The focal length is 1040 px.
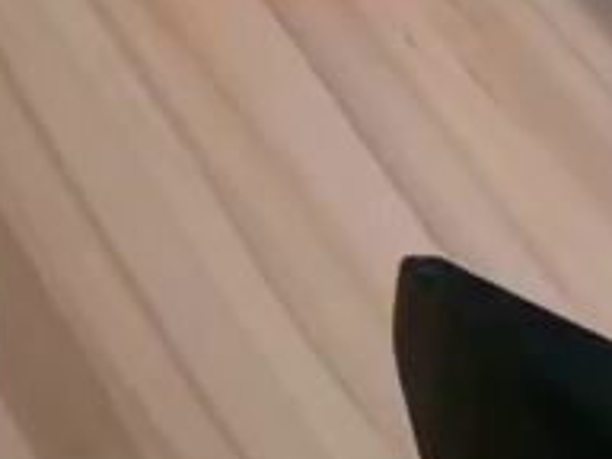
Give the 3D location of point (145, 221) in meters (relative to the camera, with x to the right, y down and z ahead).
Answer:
(-0.049, -0.002, 0.311)

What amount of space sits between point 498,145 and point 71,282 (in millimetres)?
155

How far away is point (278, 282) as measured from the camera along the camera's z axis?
0.318 meters

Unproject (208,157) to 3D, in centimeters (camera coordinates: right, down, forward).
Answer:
(-3.1, -2.3, 32.6)

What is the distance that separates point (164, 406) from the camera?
0.955ft

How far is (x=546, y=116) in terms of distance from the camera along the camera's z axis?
14.81 inches

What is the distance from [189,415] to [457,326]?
0.207m

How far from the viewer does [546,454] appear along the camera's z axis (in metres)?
0.084

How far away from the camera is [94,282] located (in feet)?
0.977

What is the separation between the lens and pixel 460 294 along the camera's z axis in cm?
9.9

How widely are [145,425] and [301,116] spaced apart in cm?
11.5

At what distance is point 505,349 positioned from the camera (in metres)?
0.089

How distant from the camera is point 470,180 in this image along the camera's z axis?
35.5 centimetres

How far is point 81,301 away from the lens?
0.294m

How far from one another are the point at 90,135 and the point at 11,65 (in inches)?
1.37

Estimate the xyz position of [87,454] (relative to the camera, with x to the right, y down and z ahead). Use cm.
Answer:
(-5.9, 6.0, 27.9)
